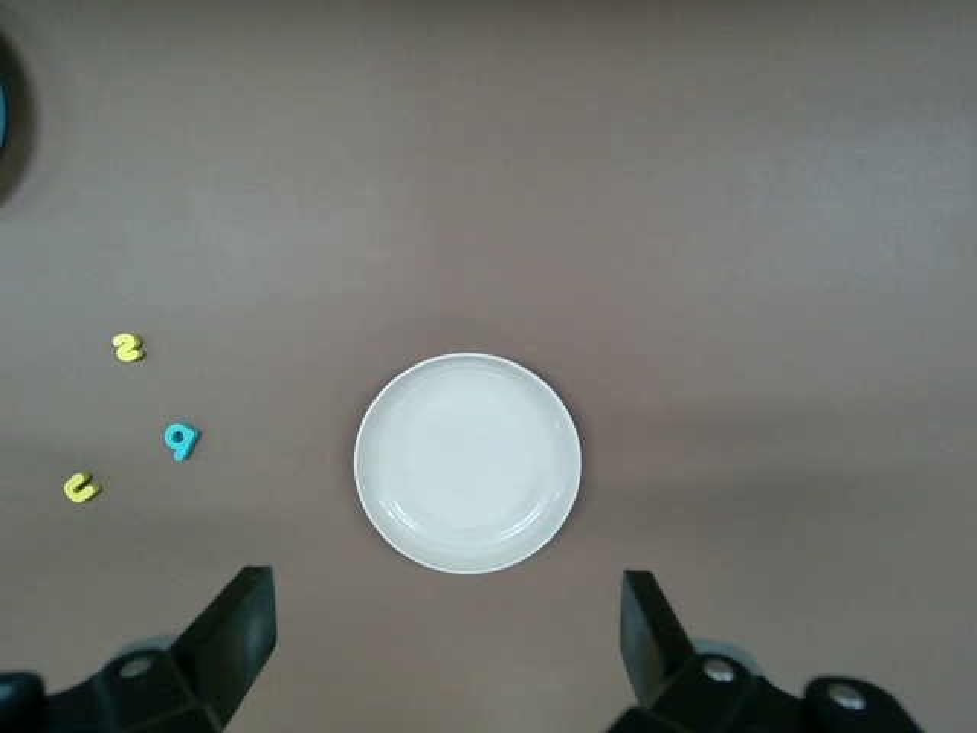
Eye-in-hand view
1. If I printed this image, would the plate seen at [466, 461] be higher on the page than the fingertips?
yes
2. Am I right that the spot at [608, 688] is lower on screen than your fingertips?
yes
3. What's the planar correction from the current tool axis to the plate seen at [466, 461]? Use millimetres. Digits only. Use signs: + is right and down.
-9, 67
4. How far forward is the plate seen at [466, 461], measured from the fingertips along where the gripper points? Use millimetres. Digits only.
367
